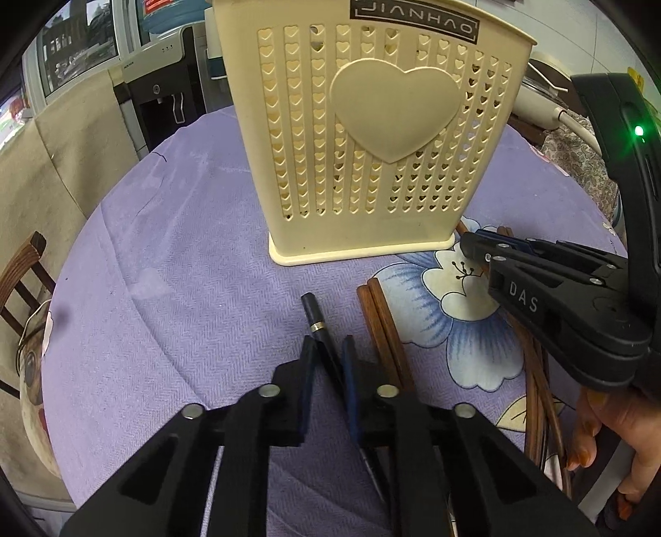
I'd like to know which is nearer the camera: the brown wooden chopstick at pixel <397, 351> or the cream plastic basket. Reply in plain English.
In this photo, of the brown wooden chopstick at pixel <397, 351> and the cream plastic basket, the one closer to the camera is the cream plastic basket.
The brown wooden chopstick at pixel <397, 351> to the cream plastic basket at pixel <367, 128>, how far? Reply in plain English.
A straight line from the brown wooden chopstick at pixel <397, 351> to the cream plastic basket at pixel <367, 128> would be 0.106m long.
